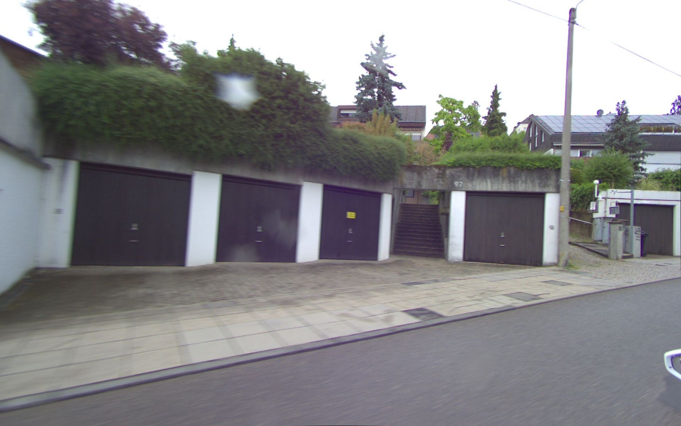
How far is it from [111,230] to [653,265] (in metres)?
16.2

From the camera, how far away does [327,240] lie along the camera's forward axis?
1158 cm

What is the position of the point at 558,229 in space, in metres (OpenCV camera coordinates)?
(6.71, 0.42, 10.90)

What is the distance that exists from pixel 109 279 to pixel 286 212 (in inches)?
194

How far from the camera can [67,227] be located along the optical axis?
318 inches

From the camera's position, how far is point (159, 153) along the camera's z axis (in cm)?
889

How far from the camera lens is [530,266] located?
10.3 meters

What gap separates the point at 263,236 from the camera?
1044cm

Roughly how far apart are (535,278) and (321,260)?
19.1 ft

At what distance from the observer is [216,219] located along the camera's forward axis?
384 inches

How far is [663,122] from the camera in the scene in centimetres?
3481

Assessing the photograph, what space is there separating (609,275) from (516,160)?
4.27 m

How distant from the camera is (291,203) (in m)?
10.9

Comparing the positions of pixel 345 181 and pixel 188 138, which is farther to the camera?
pixel 345 181

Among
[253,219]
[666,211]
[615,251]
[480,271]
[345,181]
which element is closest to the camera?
[480,271]

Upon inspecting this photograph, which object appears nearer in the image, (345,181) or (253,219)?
(253,219)

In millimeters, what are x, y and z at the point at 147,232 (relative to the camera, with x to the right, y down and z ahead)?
(-4972, 406, 8890)

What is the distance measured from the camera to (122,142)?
329 inches

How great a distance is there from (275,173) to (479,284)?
20.6 ft

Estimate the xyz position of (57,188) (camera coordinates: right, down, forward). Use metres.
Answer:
(-6.44, -0.58, 7.89)

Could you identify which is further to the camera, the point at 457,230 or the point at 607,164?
the point at 607,164

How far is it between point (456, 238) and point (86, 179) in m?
10.8

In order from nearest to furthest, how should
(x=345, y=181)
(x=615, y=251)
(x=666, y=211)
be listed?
(x=345, y=181)
(x=615, y=251)
(x=666, y=211)
